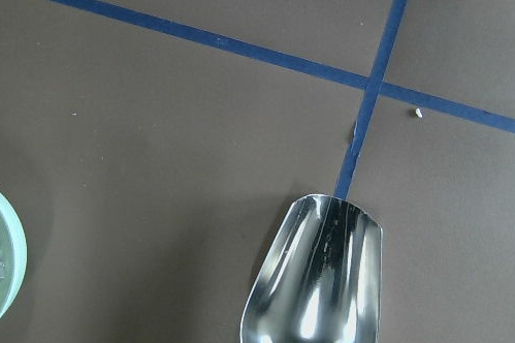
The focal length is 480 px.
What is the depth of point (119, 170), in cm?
37.2
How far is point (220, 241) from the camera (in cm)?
37.3
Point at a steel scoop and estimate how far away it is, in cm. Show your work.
Location: (312, 309)
Edges: (242, 322), (378, 327)
Size in the image = sqrt((378 - 242)^2 + (327 - 322)^2) = 136 px
Physical size: about 10.3 cm
Depth = focal length * physical size / size in the image = 480 * 10.3 / 136 = 36.4 cm
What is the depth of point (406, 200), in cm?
36.7
